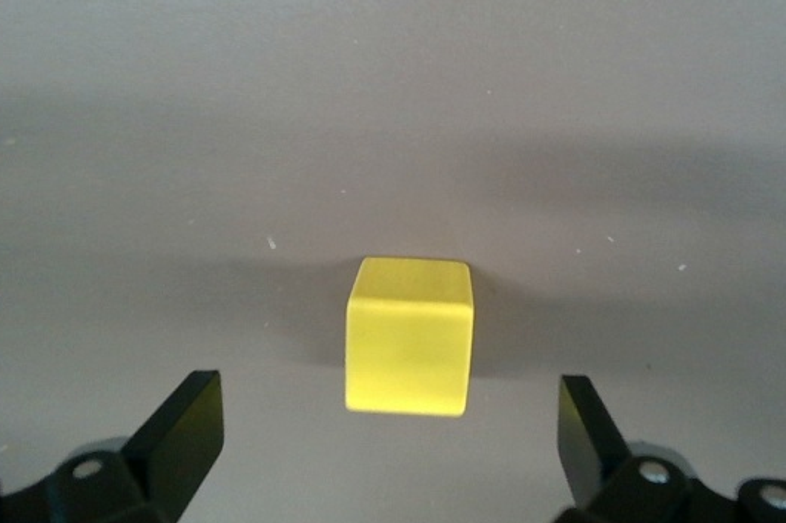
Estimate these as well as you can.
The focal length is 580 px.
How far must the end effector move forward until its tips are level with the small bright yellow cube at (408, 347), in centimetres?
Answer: 5.9 centimetres.
